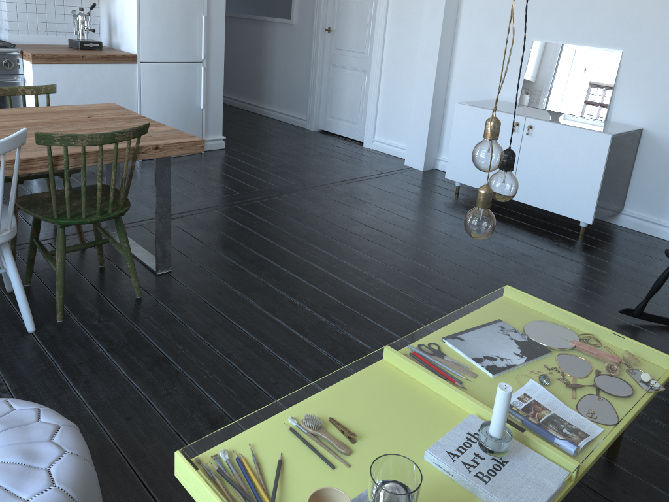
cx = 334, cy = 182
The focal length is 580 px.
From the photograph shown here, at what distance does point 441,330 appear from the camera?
28.6 ft

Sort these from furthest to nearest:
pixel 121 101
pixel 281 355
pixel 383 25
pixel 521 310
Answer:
pixel 521 310 > pixel 383 25 > pixel 121 101 > pixel 281 355

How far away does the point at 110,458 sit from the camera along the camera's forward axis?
5.74 feet

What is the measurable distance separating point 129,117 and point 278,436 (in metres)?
7.25

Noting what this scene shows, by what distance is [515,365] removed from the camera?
9078 millimetres

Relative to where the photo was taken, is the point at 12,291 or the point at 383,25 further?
the point at 383,25

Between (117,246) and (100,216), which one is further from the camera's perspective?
(117,246)

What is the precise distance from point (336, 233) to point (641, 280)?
1808 millimetres

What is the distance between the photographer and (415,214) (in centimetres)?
411

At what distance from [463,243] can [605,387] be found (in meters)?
7.04

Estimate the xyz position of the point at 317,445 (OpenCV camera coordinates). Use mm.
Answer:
(-274, 4159, 9099)

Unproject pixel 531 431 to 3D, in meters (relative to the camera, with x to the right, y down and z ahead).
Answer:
(3.18, 4.03, 9.30)

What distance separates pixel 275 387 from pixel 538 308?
7.36 m

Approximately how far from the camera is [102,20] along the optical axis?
4.97 metres

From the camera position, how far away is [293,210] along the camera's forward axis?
3989 mm

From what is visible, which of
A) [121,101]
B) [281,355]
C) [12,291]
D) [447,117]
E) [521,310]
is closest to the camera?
[281,355]

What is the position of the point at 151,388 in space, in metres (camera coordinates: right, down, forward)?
(-0.66, 0.74, 2.07)

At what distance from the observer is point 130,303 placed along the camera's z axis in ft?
8.60

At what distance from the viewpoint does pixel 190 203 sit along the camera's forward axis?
3938 millimetres

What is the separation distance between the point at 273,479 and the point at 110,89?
7046 millimetres

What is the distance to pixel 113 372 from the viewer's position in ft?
7.01

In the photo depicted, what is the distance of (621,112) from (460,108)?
114 centimetres

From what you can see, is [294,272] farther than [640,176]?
No
